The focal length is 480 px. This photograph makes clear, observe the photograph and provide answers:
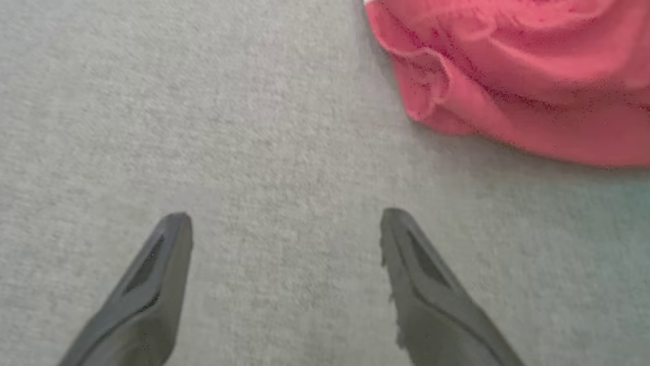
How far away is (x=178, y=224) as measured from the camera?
0.315 feet

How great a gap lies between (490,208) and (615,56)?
62 millimetres

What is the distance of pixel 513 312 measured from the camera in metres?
0.153

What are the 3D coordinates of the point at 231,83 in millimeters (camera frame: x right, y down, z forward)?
(-37, -39, 184)

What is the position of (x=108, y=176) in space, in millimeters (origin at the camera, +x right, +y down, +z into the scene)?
(-71, -2, 151)

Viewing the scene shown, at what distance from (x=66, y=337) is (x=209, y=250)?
0.046 m

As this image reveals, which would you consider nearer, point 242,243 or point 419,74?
point 242,243

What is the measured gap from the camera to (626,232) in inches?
7.01

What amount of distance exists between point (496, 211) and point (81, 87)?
0.156m

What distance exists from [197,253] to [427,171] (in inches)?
3.41

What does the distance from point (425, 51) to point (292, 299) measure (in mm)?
98

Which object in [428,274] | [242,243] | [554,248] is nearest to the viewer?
[428,274]

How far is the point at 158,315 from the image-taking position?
7.7 centimetres

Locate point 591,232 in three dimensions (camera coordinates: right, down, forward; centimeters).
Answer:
(9.3, 1.7, 17.5)

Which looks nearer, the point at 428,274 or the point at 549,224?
the point at 428,274

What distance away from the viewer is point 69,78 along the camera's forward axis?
0.172 meters

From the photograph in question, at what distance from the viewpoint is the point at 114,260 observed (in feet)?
0.448

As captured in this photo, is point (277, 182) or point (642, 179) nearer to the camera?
point (277, 182)

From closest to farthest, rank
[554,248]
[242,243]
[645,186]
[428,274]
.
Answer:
[428,274], [242,243], [554,248], [645,186]

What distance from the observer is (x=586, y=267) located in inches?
6.56

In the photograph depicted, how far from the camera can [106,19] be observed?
19.5 cm

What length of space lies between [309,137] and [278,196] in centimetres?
2.9

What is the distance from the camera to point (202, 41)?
0.644 ft
